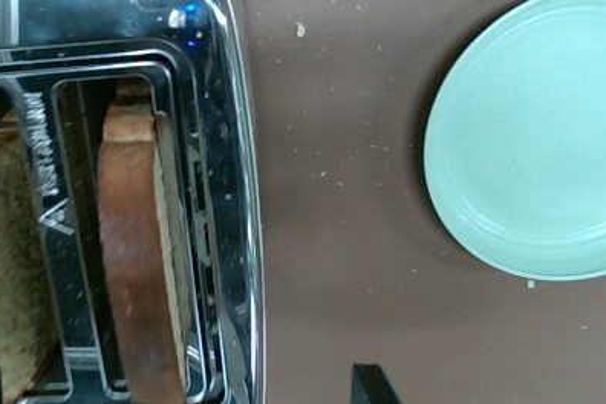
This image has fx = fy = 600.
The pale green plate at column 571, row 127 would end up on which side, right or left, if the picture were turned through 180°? left
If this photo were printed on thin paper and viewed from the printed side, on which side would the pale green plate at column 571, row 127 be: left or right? right
